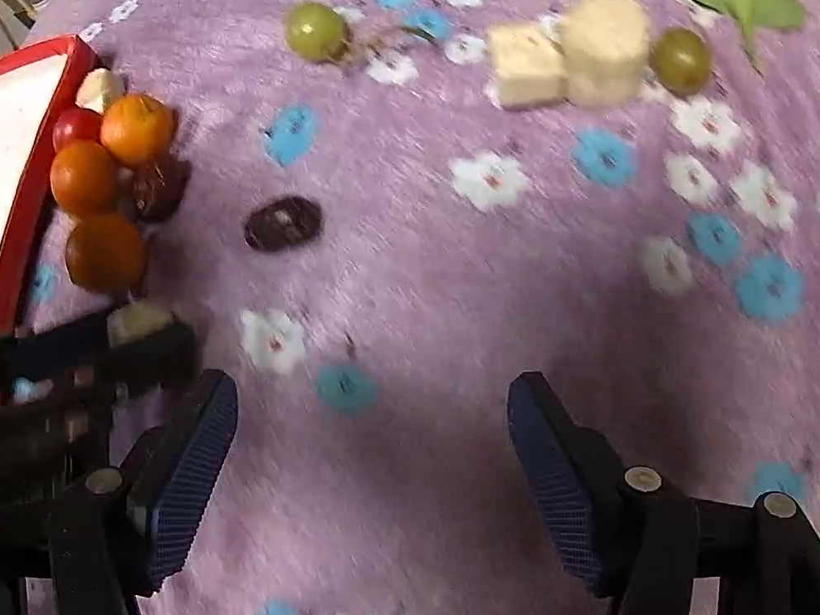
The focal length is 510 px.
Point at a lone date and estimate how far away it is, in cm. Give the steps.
Pixel: (285, 222)
Endpoints: (245, 239), (321, 208)
Span in the image = √((321 - 245)² + (239 - 208)²) = 82 px
Real span ≈ 3.1 cm
Distance = focal length · real span / span in the image = 510 · 3.1 / 82 = 19.3 cm
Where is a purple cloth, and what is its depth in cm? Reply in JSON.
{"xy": [524, 307], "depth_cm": 15.6}
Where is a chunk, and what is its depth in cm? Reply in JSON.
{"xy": [138, 321], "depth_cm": 17.5}
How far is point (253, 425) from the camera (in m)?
0.168
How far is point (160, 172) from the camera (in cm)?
20.7
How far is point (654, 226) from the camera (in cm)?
15.0
